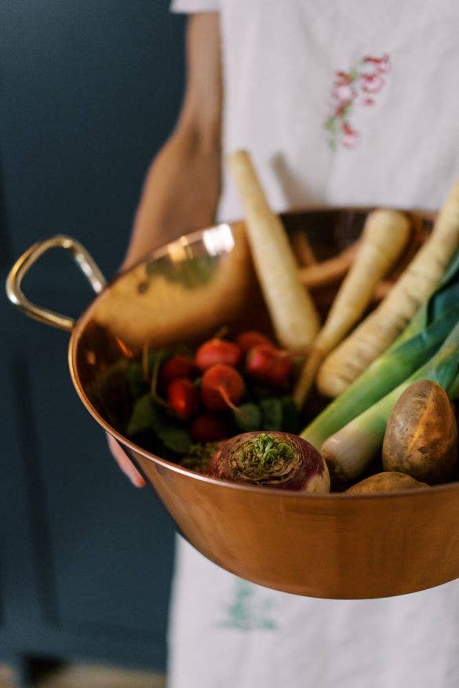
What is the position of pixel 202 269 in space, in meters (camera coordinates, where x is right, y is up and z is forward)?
(-0.03, 0.07, 0.66)

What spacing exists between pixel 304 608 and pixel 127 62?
684 mm

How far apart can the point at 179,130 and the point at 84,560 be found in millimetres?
744

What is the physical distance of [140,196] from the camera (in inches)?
37.1

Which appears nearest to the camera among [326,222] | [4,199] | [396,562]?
[396,562]

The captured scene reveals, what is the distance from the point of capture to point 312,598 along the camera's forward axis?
79 centimetres

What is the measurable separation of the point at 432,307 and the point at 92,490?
71 centimetres

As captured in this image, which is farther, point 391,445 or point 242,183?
point 242,183

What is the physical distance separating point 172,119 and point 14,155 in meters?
0.23

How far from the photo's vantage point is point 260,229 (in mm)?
678

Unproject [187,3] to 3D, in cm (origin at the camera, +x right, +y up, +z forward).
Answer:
(-5, 37, 77)

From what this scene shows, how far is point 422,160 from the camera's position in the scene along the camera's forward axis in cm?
71

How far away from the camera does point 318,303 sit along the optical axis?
2.30 feet

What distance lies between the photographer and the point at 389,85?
2.35ft

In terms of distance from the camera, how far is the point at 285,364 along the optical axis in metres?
0.63

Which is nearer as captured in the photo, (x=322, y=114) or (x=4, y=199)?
(x=322, y=114)

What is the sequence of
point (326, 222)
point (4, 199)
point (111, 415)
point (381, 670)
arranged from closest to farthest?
point (111, 415) → point (326, 222) → point (381, 670) → point (4, 199)

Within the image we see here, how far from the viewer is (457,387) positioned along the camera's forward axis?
1.71 feet

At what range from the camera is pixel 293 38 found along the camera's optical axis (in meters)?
0.72

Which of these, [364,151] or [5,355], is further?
[5,355]

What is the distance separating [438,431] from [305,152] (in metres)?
0.41

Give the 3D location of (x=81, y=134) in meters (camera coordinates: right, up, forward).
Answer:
(-0.19, 0.27, 0.91)

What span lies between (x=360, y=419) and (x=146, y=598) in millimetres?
809
